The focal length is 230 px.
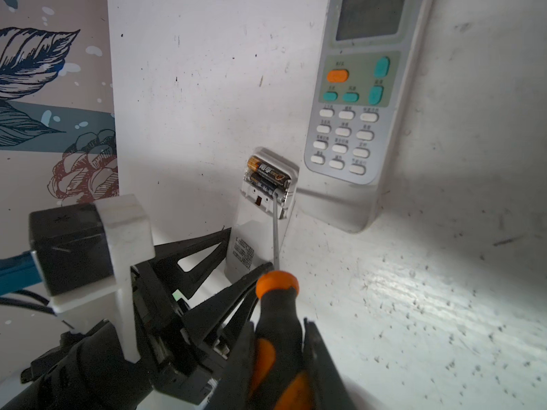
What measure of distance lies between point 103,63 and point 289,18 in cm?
52.5

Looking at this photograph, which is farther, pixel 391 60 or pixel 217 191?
pixel 217 191

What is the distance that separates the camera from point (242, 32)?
20.5 cm

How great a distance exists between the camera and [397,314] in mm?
141

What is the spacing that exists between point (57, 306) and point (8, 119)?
1.738ft

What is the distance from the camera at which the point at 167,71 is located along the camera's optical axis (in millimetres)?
306

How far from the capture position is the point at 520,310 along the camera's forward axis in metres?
0.103

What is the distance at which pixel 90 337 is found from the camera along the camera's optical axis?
6.59 inches

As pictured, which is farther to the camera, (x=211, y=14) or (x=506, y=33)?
(x=211, y=14)

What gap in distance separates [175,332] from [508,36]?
233 millimetres

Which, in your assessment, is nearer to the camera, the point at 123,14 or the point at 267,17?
the point at 267,17

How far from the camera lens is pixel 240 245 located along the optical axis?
8.75 inches

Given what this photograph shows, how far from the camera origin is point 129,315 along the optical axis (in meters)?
0.137

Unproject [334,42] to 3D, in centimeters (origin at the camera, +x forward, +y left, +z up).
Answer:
(13.2, -3.6, 8.9)

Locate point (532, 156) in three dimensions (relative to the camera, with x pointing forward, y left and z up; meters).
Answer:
(0.094, -0.111, 0.019)

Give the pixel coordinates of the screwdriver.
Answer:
(276, 285)

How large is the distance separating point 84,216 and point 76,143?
523 mm

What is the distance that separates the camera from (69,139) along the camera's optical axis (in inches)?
19.35
